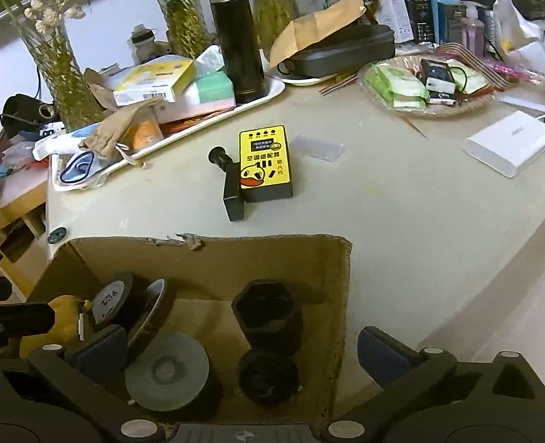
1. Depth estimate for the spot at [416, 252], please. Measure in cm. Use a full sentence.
The spot at [416, 252] has a depth from the camera of 30.1 centimeters.
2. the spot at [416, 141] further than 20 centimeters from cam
Yes
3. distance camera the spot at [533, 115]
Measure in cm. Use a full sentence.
The range from the camera to the spot at [533, 115] is 44.0 centimeters.
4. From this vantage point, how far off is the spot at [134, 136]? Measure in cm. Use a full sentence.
The z-distance from the camera to the spot at [134, 136] is 48.4 centimeters.
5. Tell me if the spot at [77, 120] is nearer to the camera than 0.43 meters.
No
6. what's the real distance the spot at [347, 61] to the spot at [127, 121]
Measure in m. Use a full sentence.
The actual distance between the spot at [347, 61] and the spot at [127, 121] is close to 0.384 meters.
